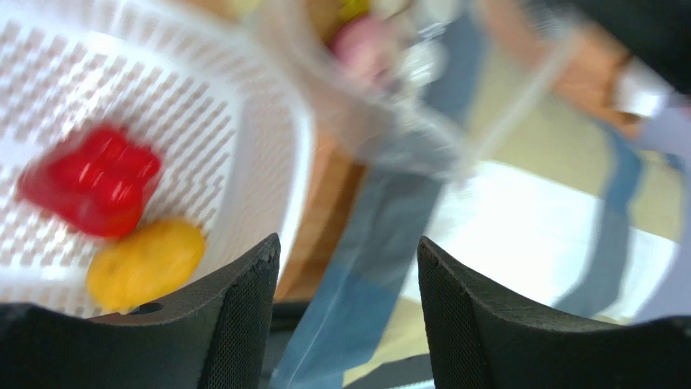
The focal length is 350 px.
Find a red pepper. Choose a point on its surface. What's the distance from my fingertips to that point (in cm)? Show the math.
Where the fingertips would meet: pixel (348, 242), depth: about 14.9 cm
Red pepper: pixel (89, 181), depth: about 23.2 cm
Ahead = object depth - fingertip depth = 23.2 - 14.9 = 8.3 cm
Right of the fingertips: about -17.4 cm
Down from the fingertips: about -3.0 cm
Straight-line distance = sqrt(ahead^2 + right^2 + down^2) = sqrt(8.3^2 + (-17.4)^2 + (-3.0)^2) = 19.5 cm
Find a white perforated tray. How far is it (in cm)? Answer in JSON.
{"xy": [135, 62], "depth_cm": 26.1}
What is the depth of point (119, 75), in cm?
25.9
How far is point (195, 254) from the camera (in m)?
0.275
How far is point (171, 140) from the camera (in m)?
0.288
